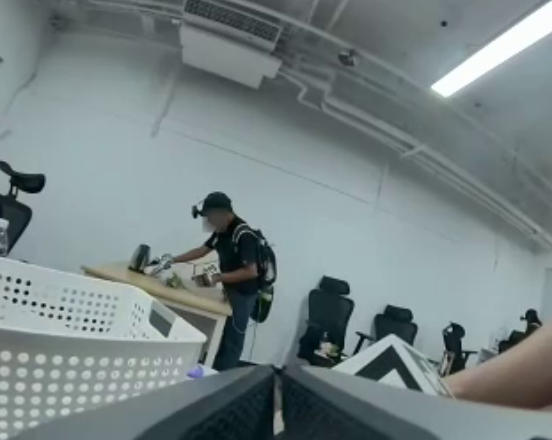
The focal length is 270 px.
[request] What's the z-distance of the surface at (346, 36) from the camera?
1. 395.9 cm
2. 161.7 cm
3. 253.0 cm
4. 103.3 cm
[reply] 3
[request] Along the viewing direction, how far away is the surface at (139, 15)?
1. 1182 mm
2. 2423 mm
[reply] 2
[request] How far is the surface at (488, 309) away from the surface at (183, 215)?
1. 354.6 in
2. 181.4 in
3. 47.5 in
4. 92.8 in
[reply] 2
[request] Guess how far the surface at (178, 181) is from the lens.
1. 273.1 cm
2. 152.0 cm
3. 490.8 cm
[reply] 1
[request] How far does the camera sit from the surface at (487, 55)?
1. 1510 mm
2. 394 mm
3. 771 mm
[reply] 1
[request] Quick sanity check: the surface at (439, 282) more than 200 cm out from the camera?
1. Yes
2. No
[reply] 1
